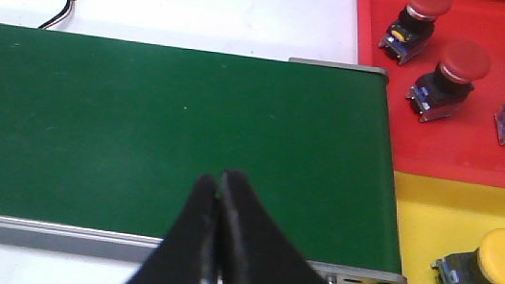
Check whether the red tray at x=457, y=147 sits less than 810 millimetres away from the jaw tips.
Yes.
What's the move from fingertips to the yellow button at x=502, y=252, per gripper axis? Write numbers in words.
Right: one hundred sixty-nine millimetres, down: one hundred twenty-eight millimetres and forward: one hundred thirty-seven millimetres.
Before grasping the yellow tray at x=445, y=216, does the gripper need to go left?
No.
